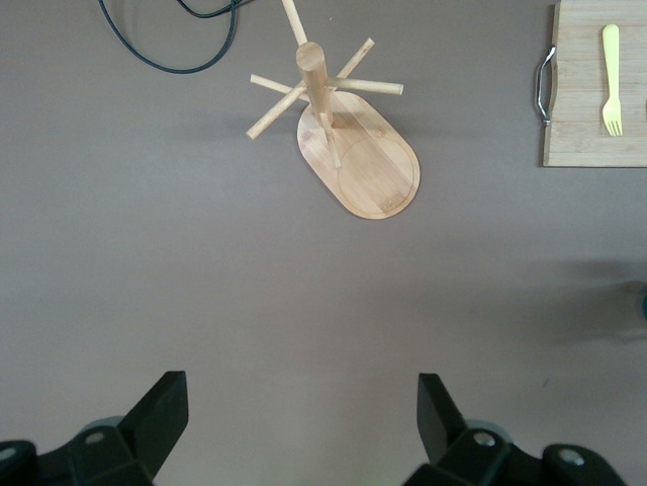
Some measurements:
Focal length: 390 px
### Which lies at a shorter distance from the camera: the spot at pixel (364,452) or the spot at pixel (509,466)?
the spot at pixel (509,466)

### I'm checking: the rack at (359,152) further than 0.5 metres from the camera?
yes

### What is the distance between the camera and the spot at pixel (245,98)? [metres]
roughly 0.618 metres

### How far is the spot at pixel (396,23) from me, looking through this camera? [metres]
roughly 0.596 metres

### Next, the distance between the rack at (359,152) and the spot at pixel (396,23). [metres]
roughly 0.203 metres

